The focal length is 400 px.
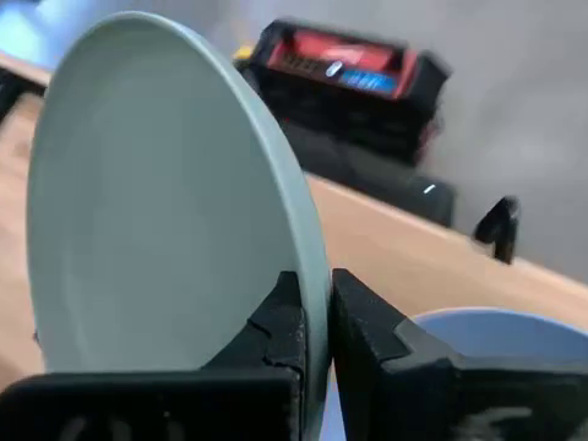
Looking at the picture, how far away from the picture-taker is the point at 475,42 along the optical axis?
142.1 centimetres

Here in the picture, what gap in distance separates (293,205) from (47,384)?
0.211ft

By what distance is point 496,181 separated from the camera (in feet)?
4.165

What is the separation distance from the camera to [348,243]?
11.44 inches

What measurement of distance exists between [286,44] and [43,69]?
0.653 m

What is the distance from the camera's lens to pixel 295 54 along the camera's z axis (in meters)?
1.073

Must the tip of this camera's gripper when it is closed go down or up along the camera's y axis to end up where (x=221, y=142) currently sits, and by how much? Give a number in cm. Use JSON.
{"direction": "up", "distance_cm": 4.3}

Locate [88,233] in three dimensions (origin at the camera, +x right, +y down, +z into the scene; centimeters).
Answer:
(-10.0, 0.6, 18.8)

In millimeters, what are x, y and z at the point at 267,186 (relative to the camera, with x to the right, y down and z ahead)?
(-8, -10, 114)

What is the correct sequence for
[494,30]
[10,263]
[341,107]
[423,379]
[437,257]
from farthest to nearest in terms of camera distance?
[494,30], [341,107], [10,263], [437,257], [423,379]

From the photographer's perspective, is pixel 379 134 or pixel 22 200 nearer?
pixel 22 200

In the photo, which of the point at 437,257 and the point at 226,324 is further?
the point at 437,257

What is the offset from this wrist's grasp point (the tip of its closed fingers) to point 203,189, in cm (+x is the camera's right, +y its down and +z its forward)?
(-3.8, -3.0, 3.1)

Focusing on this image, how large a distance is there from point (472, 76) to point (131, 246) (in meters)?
1.481

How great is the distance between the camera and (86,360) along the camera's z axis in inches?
7.27

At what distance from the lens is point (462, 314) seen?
223 millimetres

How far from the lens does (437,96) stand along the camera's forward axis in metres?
1.001

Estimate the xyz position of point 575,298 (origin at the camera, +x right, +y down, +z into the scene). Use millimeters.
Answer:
(173, 48, 251)

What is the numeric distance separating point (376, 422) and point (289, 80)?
1104 millimetres

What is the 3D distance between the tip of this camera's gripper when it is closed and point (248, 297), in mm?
32

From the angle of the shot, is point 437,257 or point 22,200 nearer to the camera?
point 437,257

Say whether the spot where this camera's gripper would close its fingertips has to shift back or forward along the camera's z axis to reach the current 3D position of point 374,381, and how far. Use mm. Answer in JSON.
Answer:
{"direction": "back", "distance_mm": 47}

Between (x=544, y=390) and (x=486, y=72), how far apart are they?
5.173 ft

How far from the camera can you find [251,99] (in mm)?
99

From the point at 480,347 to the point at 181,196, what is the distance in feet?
0.611

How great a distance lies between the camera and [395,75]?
3.274 feet

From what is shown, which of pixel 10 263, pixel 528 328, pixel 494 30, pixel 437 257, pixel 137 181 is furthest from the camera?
pixel 494 30
